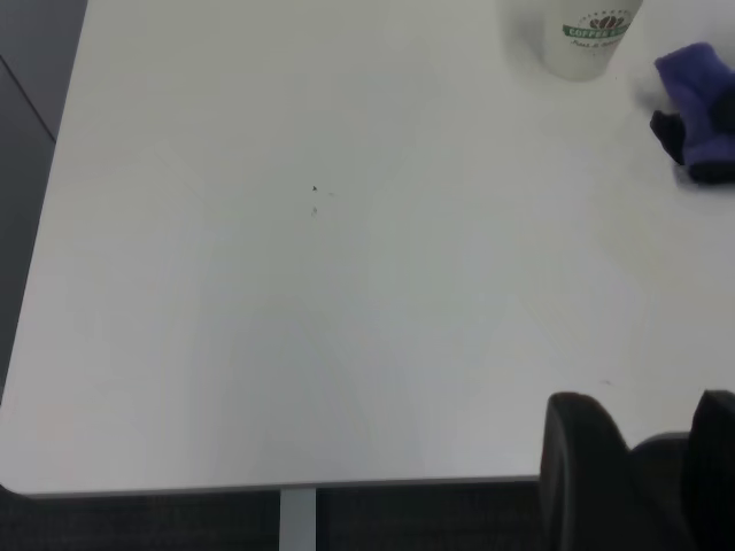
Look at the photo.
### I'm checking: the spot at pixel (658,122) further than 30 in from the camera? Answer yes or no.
No.

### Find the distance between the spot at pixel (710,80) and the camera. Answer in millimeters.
About 529 mm.

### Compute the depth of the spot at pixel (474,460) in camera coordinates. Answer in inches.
Roughly 18.3 in.

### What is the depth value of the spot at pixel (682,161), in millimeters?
Somewhere near 570 mm.

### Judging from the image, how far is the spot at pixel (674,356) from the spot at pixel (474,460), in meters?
approx 0.161 m

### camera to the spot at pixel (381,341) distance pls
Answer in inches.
The spot at pixel (381,341) sits about 19.9 in away.

